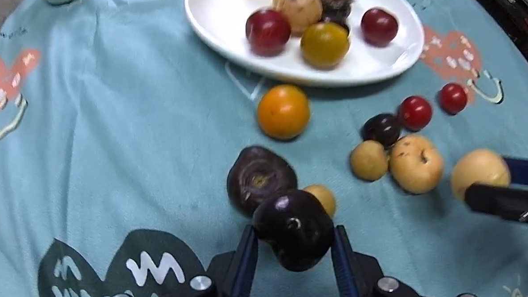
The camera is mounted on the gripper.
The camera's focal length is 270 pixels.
Width-wise, the dark purple fruit near <292, 222> comes in at three centimetres.
Measured from the camera, the farther of the dark purple fruit near <292, 222> and the pale yellow fruit near <482, 166> is the pale yellow fruit.
